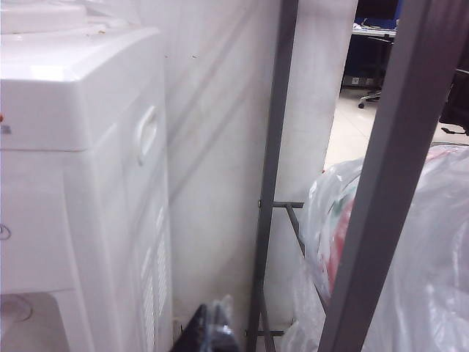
The distance separating the grey metal rack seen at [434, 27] from the fingertips is 12.6 cm.
